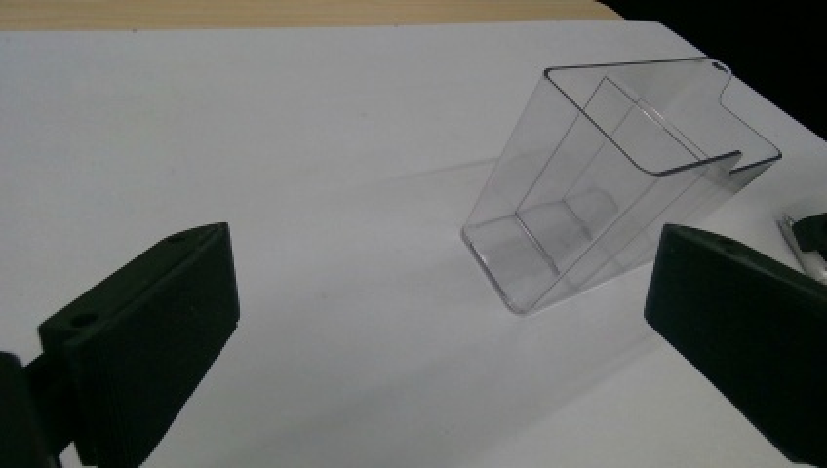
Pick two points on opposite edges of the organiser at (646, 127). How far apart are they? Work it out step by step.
Real size ~ 16.2 cm
Opposite edges: (471, 248), (732, 77)
Apparent size = sqrt((732 - 471)**2 + (248 - 77)**2) = 312 px
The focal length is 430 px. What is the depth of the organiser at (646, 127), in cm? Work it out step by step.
Depth = focal length * real size / apparent size = 430 * 16.2 / 312 = 22.3 cm
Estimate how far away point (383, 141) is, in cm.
27.0
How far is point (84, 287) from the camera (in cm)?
17.1
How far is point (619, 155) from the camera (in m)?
0.14
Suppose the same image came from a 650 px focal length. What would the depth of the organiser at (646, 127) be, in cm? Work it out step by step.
Depth = focal length * real size / apparent size = 650 * 16.2 / 312 = 33.8 cm
